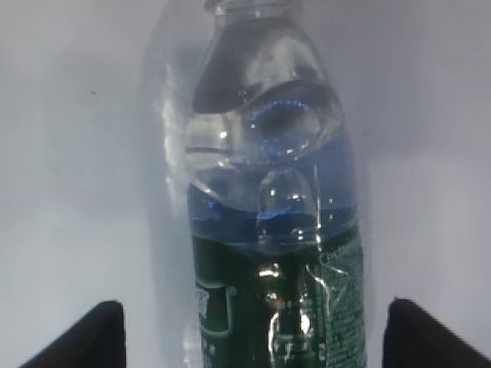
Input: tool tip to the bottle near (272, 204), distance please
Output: Close to 0.048 metres.
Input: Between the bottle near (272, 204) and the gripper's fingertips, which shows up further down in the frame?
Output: In the frame, the gripper's fingertips appear further down.
